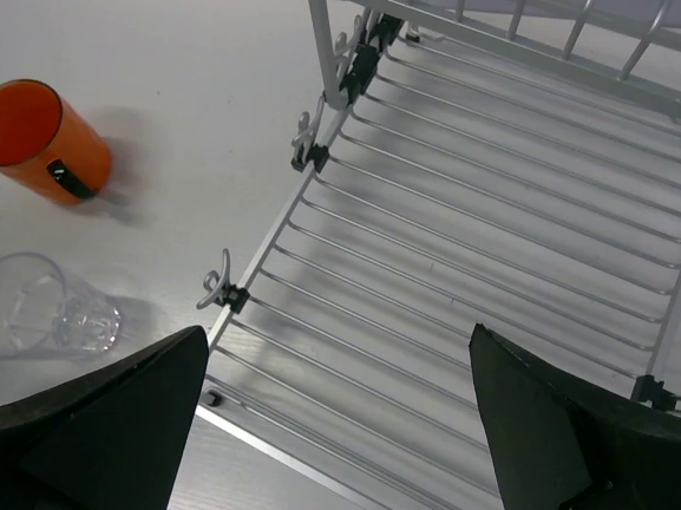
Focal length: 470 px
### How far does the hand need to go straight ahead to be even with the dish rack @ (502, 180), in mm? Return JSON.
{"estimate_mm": 275}

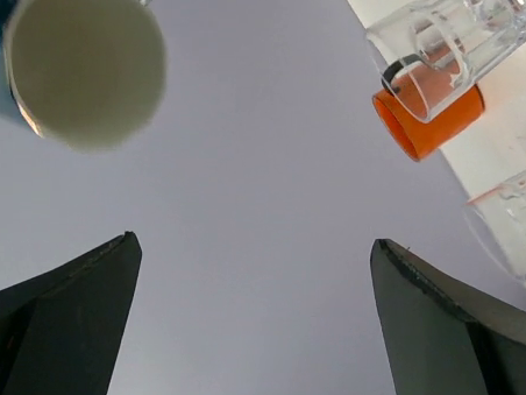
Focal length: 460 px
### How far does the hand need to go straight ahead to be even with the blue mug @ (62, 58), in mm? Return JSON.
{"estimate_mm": 109}

